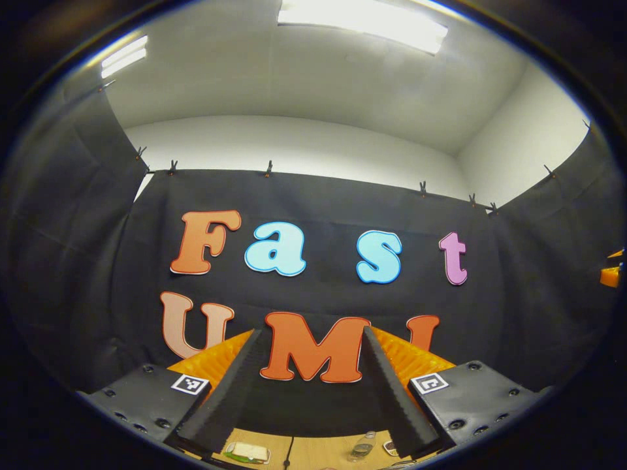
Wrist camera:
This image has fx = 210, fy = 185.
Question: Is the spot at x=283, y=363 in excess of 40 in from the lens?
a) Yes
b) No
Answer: b

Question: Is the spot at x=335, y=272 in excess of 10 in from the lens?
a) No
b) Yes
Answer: b

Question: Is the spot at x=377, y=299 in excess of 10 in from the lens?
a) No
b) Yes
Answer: b

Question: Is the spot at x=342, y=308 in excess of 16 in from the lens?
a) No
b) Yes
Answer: b

